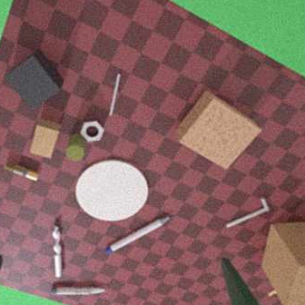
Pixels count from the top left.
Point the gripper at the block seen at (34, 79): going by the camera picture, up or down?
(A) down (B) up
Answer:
B
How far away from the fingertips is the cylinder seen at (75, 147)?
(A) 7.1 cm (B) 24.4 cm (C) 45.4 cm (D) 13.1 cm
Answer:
B
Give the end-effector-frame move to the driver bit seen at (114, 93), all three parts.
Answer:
0.1 cm right, 0.5 cm up, 26.3 cm forward
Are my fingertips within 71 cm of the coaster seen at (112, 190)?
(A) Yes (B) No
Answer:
A
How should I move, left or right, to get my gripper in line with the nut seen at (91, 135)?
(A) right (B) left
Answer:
B
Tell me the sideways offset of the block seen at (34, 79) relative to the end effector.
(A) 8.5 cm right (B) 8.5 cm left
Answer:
B
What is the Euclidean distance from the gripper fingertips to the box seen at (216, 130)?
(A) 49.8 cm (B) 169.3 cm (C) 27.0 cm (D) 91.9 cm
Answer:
C
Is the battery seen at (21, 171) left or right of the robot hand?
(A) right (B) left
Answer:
B
